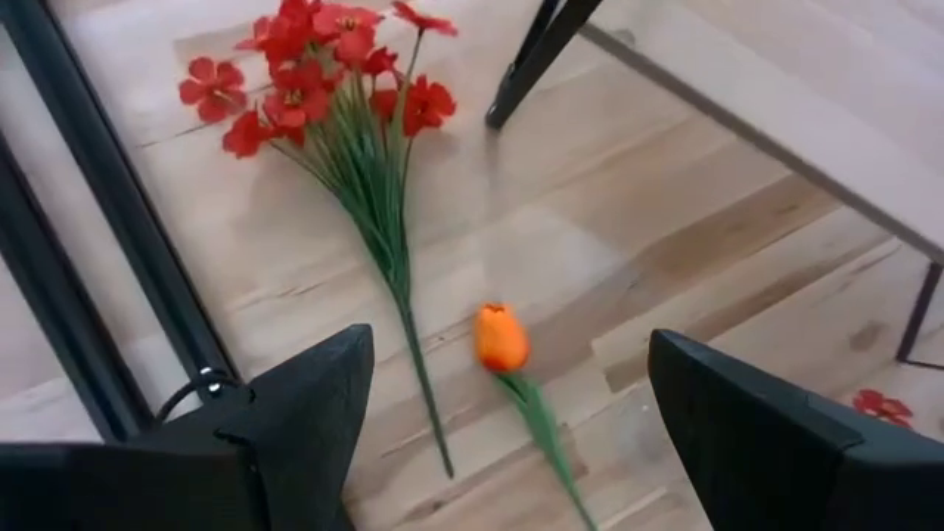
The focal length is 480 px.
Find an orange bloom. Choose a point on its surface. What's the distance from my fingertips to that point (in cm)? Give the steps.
Where the fingertips would meet: pixel (519, 353), depth ≈ 11.0 cm
Orange bloom: pixel (503, 345), depth ≈ 30.2 cm
Ahead = object depth - fingertip depth = 30.2 - 11.0 = 19.2 cm
Right of the fingertips ≈ 0.8 cm
Down from the fingertips ≈ 2.9 cm
Distance = √(ahead² + right² + down²) = √(19.2² + 0.8² + 2.9²) = 19.4 cm
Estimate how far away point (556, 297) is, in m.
0.340
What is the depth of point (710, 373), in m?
0.084
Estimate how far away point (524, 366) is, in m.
0.336
